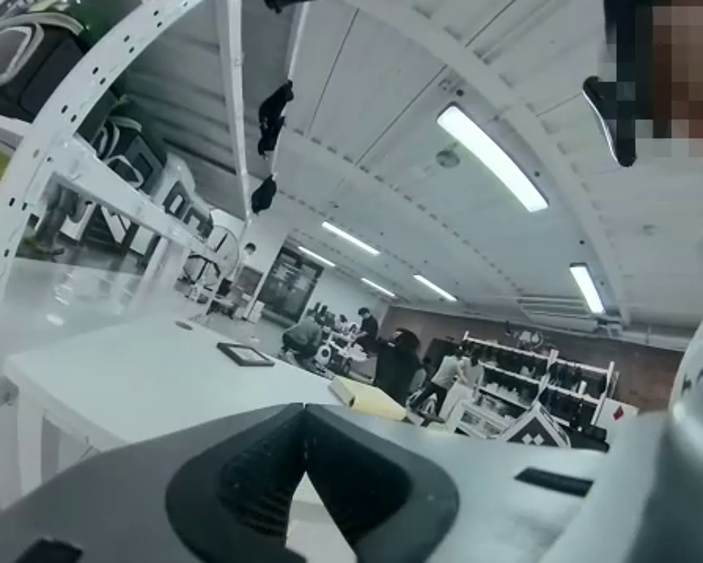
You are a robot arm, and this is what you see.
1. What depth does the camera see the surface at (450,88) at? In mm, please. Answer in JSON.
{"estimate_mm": 1547}
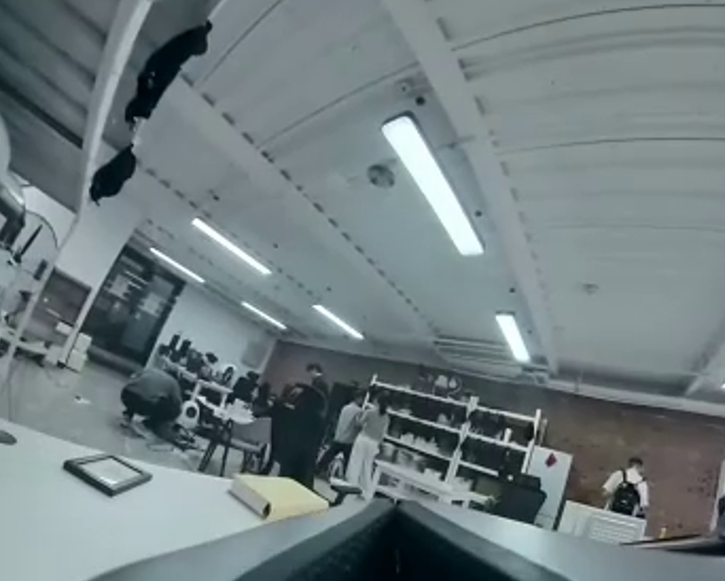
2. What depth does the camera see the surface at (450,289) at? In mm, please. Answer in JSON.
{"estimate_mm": 3765}
